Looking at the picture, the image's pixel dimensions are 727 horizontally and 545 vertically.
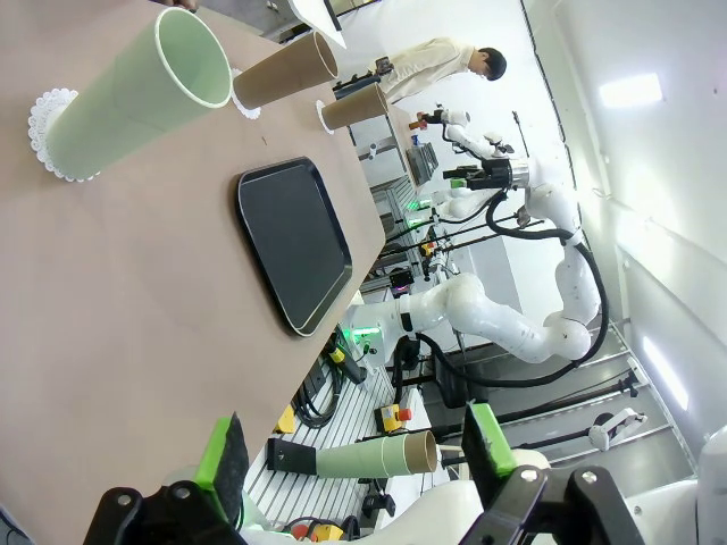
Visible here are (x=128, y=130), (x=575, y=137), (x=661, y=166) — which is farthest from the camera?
(x=575, y=137)

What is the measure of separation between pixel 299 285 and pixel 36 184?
43.5 centimetres

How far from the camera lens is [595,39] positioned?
2.57 m

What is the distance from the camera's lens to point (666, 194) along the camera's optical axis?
95.08 inches

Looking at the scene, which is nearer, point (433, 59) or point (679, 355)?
point (433, 59)

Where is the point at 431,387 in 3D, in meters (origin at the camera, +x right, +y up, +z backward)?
(0.586, -0.952, -3.500)

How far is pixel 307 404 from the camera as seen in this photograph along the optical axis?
2.762 feet

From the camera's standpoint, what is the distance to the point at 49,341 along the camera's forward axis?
24.4 cm

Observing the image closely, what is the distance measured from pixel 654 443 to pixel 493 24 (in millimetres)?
3364

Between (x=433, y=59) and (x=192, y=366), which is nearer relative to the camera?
(x=192, y=366)

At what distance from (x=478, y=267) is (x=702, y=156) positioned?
167.6 centimetres

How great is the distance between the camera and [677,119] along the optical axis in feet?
6.53

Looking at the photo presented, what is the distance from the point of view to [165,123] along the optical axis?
259mm

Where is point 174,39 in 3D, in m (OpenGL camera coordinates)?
(-0.147, 0.186, -0.259)

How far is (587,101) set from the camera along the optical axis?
314.6 cm

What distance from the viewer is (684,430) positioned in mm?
2340

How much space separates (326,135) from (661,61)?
246.0 centimetres

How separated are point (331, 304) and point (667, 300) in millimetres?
3236

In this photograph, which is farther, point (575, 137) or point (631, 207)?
point (575, 137)

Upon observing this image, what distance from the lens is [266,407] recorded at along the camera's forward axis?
0.49 meters

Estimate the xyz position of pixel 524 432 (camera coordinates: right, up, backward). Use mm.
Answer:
(1320, -1262, -3074)

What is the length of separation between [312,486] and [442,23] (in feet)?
9.89

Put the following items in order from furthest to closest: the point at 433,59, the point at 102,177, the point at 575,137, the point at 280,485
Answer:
1. the point at 575,137
2. the point at 433,59
3. the point at 280,485
4. the point at 102,177
